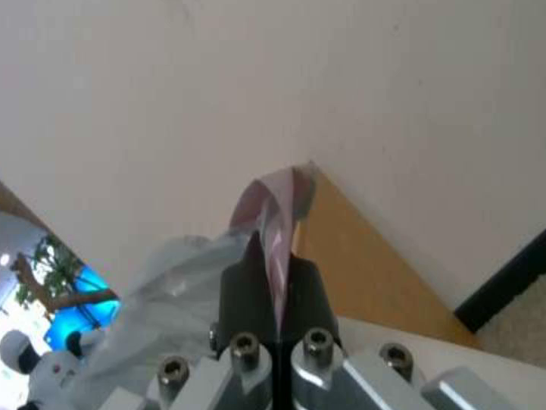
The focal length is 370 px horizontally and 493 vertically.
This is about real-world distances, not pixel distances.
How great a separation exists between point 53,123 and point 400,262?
76.5 cm

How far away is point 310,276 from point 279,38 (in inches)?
23.27

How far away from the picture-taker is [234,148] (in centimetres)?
74.3

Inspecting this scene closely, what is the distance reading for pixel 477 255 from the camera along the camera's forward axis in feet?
2.45

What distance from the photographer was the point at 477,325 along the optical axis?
2.581 feet

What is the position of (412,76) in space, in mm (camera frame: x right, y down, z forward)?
(235, -164, 659)

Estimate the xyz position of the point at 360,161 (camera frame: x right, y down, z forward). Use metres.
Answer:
(0.163, -0.061, 0.718)

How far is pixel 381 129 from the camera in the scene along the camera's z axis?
0.69 metres

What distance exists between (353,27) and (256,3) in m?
0.17

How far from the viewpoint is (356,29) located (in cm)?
64.7

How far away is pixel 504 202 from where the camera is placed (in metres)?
0.71

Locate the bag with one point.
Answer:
[270,220]

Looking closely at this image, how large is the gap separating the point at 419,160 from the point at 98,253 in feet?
2.43

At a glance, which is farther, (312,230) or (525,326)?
(525,326)

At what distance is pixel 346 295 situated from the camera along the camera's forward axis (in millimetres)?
488

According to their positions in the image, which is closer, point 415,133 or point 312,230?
point 312,230

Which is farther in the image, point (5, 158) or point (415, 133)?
point (5, 158)

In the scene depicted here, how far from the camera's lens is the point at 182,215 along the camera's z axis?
2.666ft
